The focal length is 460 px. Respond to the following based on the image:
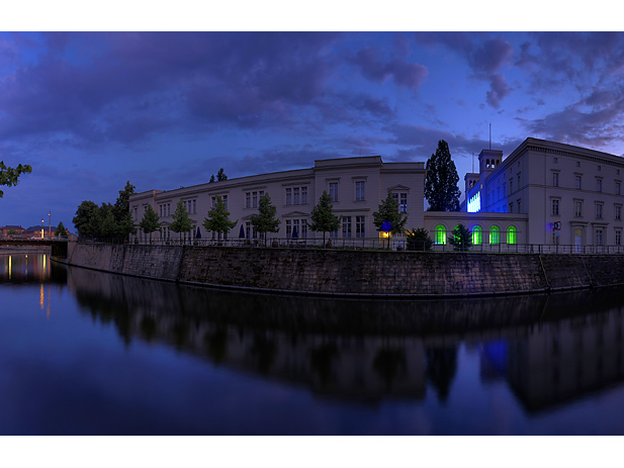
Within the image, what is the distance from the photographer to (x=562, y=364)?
1145 cm

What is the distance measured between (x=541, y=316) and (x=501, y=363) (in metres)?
7.78

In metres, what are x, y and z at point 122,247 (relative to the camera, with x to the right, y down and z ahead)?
(-17.86, 1.26, 45.79)

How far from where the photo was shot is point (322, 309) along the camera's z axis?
67.4 feet

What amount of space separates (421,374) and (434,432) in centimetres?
311

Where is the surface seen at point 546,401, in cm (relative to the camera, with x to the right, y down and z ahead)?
(489, 346, 902)

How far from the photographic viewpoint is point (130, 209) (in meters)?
68.8

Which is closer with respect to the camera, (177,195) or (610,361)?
(610,361)

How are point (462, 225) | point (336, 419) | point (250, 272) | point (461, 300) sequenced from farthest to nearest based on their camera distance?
point (462, 225) → point (250, 272) → point (461, 300) → point (336, 419)

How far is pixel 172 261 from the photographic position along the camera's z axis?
119 ft

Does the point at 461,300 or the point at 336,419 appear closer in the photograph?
the point at 336,419

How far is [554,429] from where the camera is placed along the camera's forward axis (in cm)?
786

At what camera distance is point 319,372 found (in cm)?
1132

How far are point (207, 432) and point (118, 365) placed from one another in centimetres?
539

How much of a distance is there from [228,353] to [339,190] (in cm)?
2890

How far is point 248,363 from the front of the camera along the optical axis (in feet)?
40.4

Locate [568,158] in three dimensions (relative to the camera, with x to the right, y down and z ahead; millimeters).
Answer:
(25074, -7352, 42100)

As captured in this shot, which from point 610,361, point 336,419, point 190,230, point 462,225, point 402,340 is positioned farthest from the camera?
point 190,230

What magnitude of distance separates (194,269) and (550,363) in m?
26.1

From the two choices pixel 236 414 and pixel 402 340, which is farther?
pixel 402 340

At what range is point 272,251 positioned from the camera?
27951mm

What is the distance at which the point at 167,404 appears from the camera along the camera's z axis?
953 cm

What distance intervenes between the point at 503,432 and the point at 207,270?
26.2 metres
